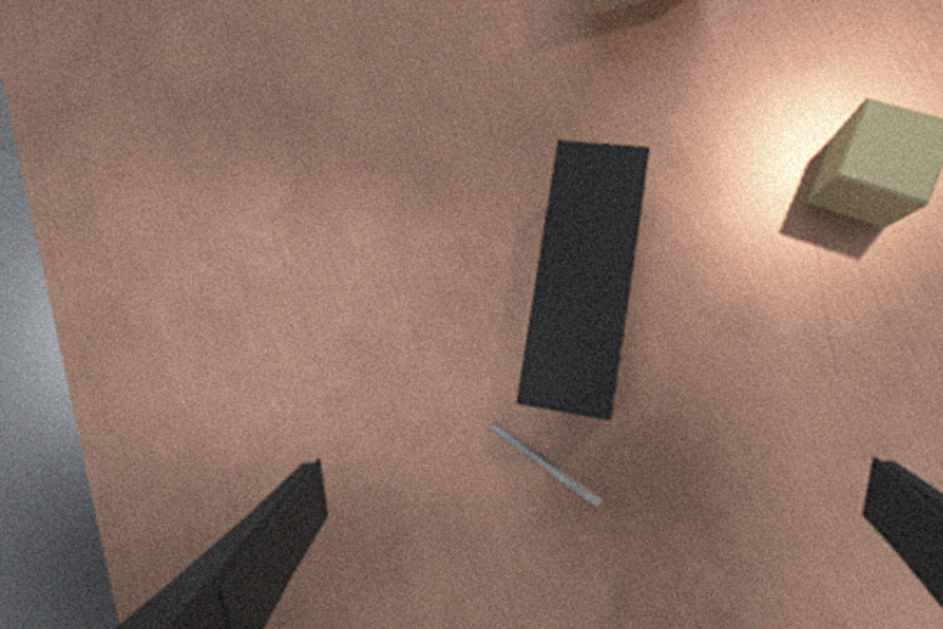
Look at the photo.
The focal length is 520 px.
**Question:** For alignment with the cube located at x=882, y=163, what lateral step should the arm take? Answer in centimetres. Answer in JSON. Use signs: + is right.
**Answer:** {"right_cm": 10.8}

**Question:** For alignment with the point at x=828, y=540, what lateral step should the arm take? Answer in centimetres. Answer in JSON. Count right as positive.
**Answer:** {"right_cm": 10.0}

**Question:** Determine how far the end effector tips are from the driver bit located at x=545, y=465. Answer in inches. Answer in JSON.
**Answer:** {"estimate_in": 4.5}

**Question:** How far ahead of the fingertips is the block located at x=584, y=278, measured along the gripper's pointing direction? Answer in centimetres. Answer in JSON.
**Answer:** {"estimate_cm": 8.3}

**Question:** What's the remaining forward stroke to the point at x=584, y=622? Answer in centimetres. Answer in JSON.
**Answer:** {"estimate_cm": 7.6}

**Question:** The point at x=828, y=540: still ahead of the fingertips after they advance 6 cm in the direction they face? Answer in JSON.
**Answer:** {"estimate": true}

